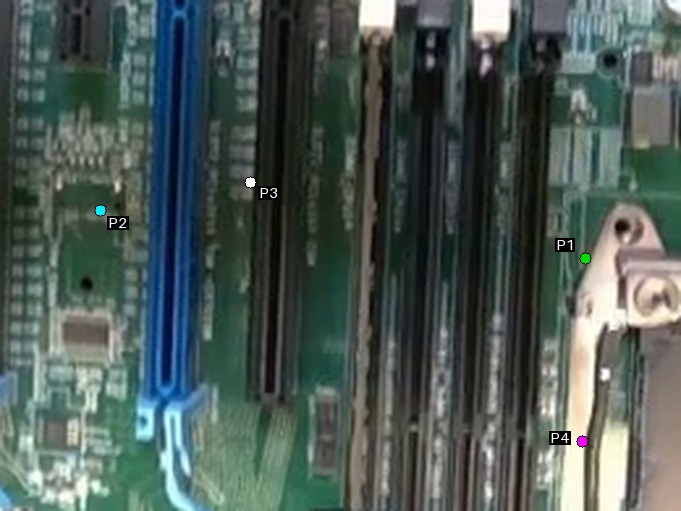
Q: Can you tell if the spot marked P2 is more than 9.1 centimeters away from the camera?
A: yes
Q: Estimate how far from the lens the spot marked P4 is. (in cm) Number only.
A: 20.9
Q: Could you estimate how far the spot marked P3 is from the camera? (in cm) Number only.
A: 20.7
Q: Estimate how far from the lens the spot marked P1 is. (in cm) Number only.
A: 20.6
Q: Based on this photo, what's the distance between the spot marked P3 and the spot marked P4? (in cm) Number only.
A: 8.3
